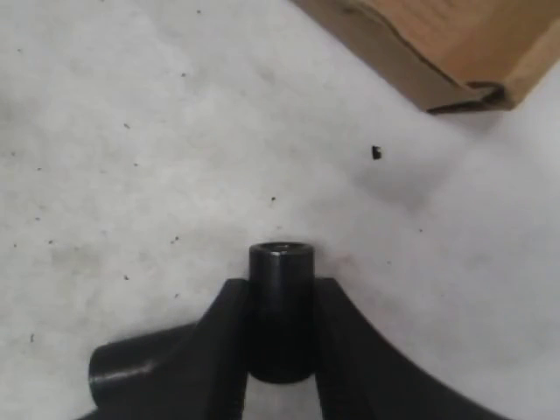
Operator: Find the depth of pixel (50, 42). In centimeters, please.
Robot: approximately 12.7cm
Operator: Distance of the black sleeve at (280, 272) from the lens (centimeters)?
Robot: approximately 10.8cm
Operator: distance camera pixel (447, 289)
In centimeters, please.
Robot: approximately 13.6cm
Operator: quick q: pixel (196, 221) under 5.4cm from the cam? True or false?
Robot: false
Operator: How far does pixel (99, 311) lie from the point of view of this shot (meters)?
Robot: approximately 0.134m
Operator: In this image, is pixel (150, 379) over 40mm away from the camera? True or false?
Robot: true
